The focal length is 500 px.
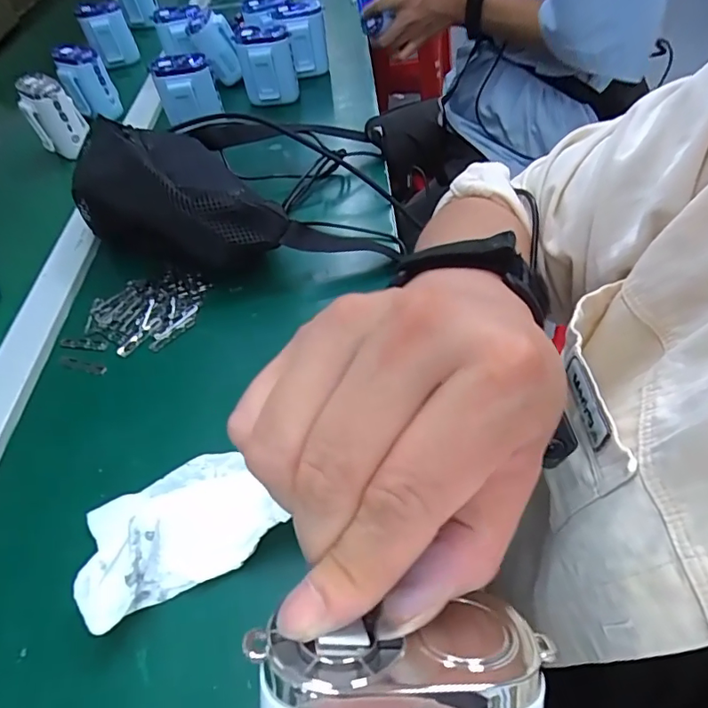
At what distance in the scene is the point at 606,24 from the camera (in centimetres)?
56.8

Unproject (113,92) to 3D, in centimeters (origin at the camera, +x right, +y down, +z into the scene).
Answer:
(-32.5, -35.4, 67.3)

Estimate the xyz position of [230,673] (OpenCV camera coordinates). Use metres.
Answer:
(-0.062, 0.160, 0.249)

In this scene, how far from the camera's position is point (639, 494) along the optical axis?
187 millimetres

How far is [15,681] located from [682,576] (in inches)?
12.43

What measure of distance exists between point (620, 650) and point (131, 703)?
8.94 inches

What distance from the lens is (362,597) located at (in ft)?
0.381

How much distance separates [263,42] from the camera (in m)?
0.599

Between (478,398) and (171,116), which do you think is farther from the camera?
(171,116)

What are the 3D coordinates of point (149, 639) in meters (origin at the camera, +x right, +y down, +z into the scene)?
(-0.108, 0.151, 0.264)

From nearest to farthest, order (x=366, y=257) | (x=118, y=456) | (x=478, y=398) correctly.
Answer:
(x=478, y=398), (x=118, y=456), (x=366, y=257)

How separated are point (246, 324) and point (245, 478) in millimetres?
147

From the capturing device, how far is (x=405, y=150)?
81.1 centimetres

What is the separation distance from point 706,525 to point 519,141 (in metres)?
0.719

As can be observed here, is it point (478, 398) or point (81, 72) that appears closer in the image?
point (478, 398)

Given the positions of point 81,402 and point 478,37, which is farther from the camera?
point 478,37

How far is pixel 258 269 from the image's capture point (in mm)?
433

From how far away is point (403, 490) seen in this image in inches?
4.41

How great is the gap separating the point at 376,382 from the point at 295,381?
0.024 metres

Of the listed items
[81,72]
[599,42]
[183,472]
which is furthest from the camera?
[81,72]

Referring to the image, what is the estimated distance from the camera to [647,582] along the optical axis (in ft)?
0.589

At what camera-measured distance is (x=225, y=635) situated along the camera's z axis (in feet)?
0.851

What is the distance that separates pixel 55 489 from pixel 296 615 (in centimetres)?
27.4
